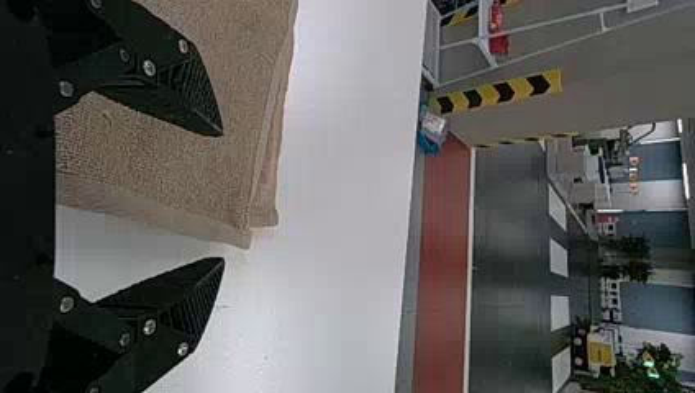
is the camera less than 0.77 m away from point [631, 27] Nope.
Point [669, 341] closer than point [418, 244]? Nope.
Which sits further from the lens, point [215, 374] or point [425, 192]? Point [425, 192].
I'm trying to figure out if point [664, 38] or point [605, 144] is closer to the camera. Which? Point [664, 38].
